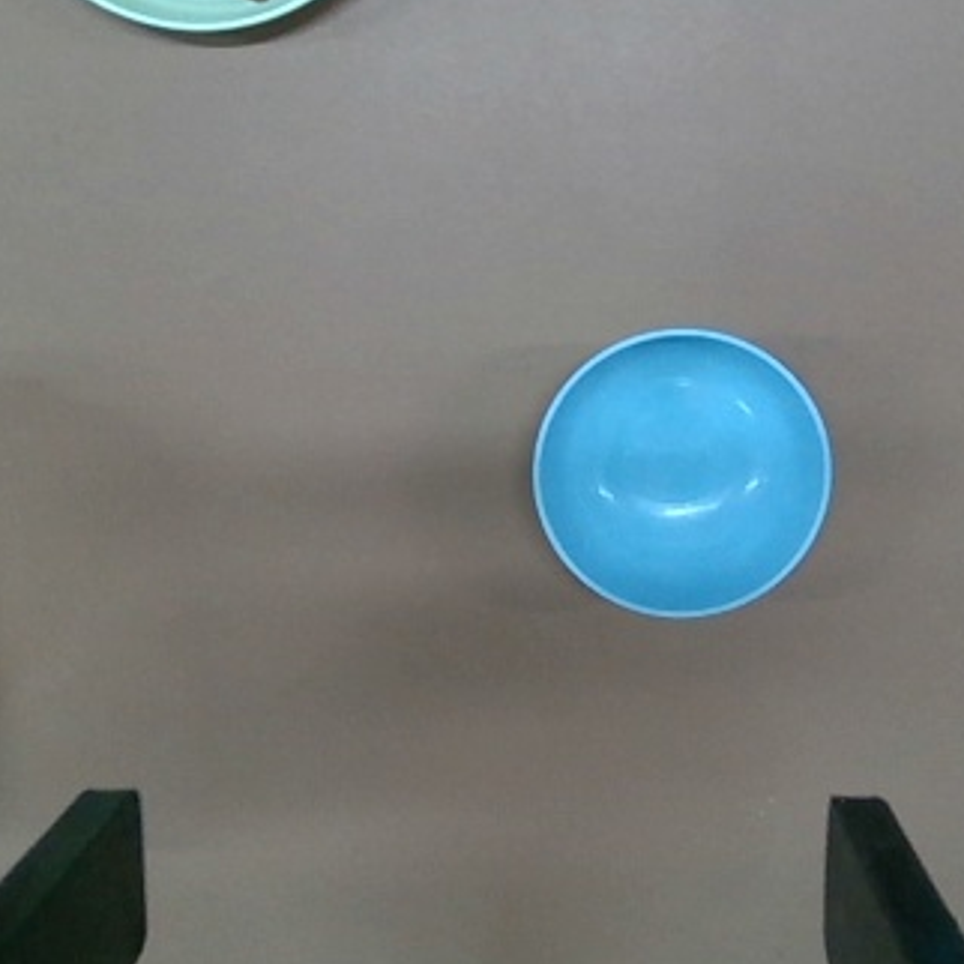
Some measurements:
The sideways correction needed to align the end effector with the blue bowl located at (684, 462) is 6.8 centimetres right.
To be level with the blue bowl located at (684, 462), the gripper must still advance 39.8 centimetres.
